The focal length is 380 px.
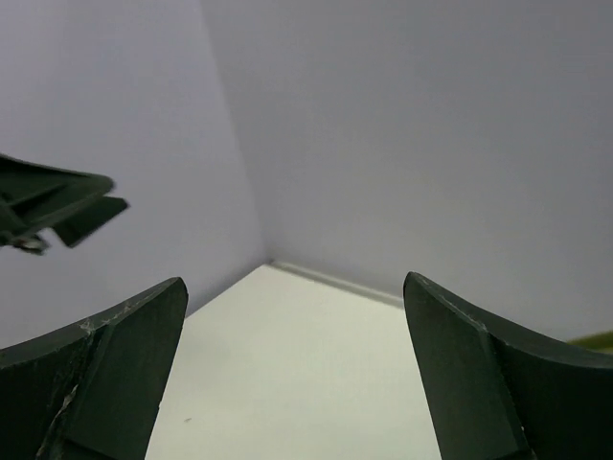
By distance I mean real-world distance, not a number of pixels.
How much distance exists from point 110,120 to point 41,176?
1.771 feet

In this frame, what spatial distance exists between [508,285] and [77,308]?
0.89 meters

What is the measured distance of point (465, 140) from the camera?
637mm

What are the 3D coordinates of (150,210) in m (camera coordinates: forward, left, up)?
(0.893, 0.373, 0.053)

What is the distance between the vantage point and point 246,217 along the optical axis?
3.628 ft

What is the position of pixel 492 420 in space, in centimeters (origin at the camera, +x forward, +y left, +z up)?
(7.8, -3.8, -3.9)

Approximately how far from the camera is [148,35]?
0.81 m

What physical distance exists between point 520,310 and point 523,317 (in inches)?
0.75

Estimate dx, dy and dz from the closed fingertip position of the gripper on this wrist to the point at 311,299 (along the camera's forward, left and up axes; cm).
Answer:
(79.7, -1.4, -14.7)

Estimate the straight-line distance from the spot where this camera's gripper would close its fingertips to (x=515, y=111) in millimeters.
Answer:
562

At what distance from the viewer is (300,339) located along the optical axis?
0.83m

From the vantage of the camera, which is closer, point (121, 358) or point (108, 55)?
point (121, 358)

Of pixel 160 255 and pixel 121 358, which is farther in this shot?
pixel 160 255

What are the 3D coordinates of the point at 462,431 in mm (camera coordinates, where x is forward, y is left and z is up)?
(94, -39, -50)

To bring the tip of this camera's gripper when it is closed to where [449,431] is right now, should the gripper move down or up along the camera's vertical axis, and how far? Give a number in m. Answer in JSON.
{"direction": "down", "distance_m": 0.035}

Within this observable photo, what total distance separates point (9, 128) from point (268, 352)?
0.64 meters

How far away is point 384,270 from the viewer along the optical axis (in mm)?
915

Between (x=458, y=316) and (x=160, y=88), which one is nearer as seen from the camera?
(x=458, y=316)

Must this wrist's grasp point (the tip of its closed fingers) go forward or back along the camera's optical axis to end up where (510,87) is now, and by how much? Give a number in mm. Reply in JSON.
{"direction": "forward", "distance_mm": 407}

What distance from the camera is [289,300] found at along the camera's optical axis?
3.143ft

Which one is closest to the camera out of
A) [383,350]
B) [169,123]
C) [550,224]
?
[550,224]

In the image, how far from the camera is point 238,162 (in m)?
1.04

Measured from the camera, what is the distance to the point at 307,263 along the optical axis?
43.35 inches

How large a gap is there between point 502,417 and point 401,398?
641 mm

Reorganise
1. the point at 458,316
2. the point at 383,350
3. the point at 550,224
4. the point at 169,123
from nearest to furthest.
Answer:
the point at 458,316 < the point at 550,224 < the point at 383,350 < the point at 169,123

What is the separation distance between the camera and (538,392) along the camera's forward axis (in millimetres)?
62

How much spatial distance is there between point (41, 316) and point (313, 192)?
64.9 cm
